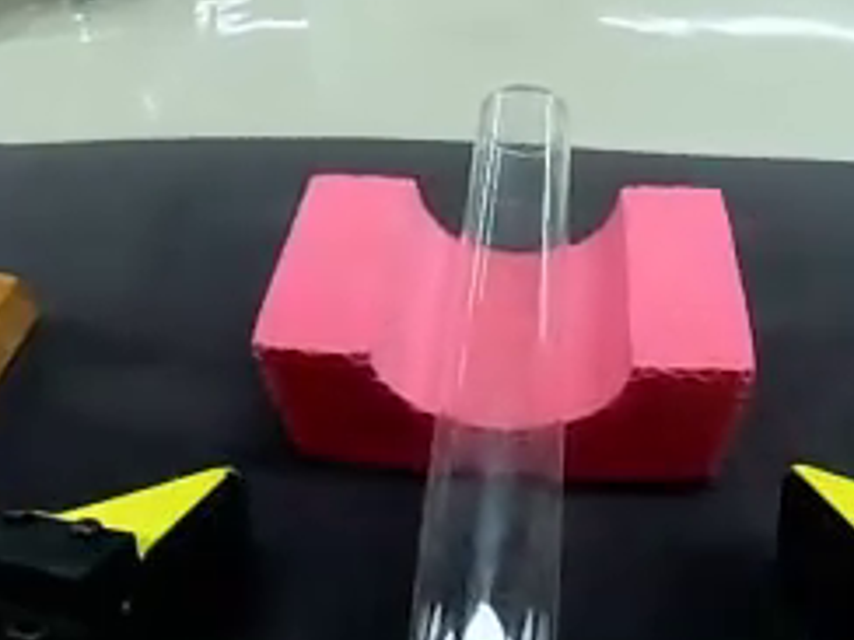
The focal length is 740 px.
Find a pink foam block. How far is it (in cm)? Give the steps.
Pixel: (645, 382)
Endpoints: (261, 320), (751, 340)
Size in pixels = sqrt((751 - 261)^2 + (340 - 320)^2) = 490 px
Real size: about 7.9 cm
Distance = focal length * real size / size in pixels = 740 * 7.9 / 490 = 11.9 cm
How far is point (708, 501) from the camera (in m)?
0.128
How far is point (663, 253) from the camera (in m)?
0.128
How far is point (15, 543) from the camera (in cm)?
6.7
